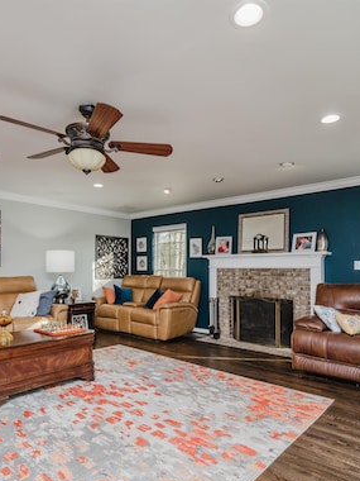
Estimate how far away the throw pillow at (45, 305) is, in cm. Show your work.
Edge pixels: (49, 290), (43, 316)
True size ≈ 37.9 cm
Size in pixels = √((49 - 43)² + (316 - 290)²) = 27 px
Focal length ≈ 330 px
Depth = focal length × true size / size in pixels = 330 × 37.9 / 27 = 463.2 cm
